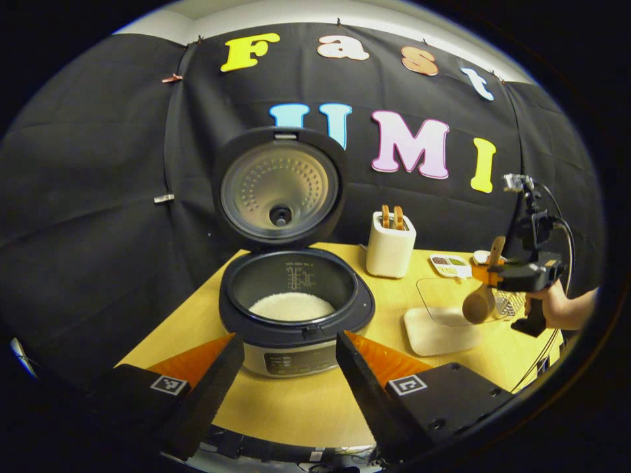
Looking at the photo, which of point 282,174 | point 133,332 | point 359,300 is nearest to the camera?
point 359,300

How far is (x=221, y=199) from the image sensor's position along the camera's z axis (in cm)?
31.7

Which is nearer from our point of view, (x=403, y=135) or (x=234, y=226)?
(x=234, y=226)

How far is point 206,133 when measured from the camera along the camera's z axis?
2.446 ft

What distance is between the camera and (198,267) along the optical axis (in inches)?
36.97

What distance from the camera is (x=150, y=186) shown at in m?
0.672

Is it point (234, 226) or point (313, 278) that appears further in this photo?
point (313, 278)

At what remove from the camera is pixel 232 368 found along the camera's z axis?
10.0 centimetres

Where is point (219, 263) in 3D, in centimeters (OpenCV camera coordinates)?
(-48.6, 15.8, 97.7)

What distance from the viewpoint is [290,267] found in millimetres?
418

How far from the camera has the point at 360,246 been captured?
0.841 metres

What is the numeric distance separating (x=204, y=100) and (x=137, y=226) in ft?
2.347

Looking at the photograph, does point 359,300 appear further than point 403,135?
No

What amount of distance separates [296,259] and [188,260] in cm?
80.0

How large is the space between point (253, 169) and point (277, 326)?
261 mm

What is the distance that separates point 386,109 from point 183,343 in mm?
1074

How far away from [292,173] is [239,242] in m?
0.179

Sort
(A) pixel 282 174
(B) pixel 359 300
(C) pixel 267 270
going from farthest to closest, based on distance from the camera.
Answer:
1. (C) pixel 267 270
2. (A) pixel 282 174
3. (B) pixel 359 300

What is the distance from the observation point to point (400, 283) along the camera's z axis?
581 mm

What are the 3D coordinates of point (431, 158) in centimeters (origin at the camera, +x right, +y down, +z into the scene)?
(49.9, -36.9, 73.6)

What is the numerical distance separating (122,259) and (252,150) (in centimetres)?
73.5

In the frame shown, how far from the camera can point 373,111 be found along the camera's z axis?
0.690 m

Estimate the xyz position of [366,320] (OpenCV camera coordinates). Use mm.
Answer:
(69, 123, 248)
